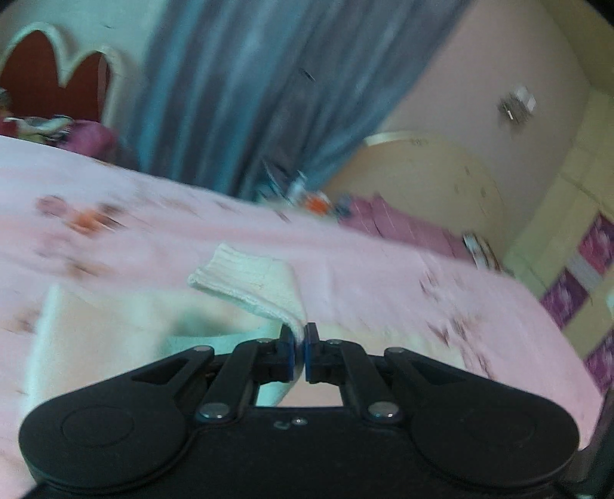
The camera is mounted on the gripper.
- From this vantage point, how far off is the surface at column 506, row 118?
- Around 1.49 m.
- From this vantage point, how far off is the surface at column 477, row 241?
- Around 1.95 m.
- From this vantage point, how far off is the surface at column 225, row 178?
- Around 1.42 m.
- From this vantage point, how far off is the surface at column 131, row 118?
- Around 1.14 m.
